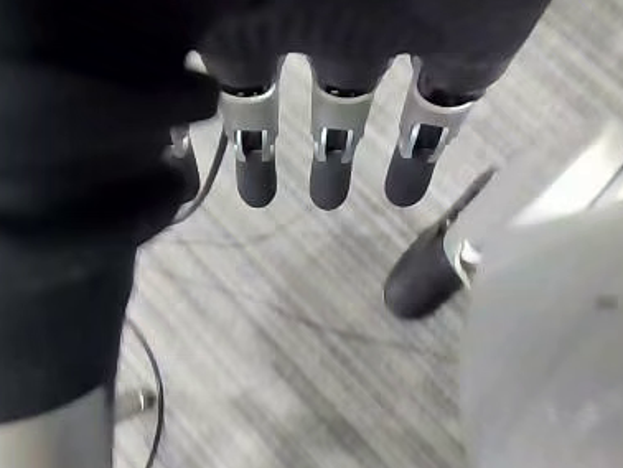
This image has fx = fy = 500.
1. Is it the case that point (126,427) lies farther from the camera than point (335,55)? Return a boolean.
True
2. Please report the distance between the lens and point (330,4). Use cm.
7.6
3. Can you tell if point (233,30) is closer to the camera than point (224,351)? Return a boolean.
True
